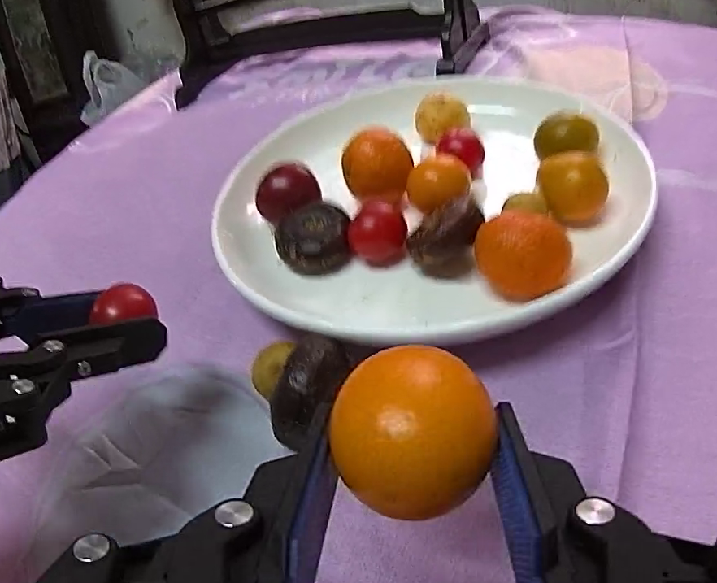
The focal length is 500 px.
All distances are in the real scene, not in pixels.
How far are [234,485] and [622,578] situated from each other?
6.77 inches

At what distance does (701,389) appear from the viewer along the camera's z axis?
0.164 meters

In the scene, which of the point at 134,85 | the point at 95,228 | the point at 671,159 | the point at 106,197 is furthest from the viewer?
the point at 134,85

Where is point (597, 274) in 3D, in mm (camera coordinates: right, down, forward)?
(96, -7, 185)

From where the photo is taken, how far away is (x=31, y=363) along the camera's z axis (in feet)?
0.423

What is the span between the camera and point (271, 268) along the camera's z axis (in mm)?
274

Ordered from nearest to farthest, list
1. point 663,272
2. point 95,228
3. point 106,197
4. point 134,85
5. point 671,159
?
point 663,272 → point 671,159 → point 95,228 → point 106,197 → point 134,85

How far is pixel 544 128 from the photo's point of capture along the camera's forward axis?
274 mm

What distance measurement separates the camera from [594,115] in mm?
286

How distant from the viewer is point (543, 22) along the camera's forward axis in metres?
0.482

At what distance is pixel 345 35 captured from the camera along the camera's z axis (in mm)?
500

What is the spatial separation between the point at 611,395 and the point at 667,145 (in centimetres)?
19.9

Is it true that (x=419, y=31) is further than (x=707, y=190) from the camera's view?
Yes

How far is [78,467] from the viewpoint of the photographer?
22.0 cm

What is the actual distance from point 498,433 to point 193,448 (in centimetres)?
15.9

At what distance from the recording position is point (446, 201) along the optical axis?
0.260m

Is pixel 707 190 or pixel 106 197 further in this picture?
pixel 106 197

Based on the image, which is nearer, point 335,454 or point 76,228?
point 335,454

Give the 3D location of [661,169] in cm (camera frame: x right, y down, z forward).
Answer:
(18.4, -7.6, 26.1)

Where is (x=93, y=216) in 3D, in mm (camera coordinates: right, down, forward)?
(-241, -66, 405)

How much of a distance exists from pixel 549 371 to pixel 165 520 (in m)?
0.178

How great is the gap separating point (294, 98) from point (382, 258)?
0.863 feet

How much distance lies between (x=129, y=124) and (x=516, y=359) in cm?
53.7
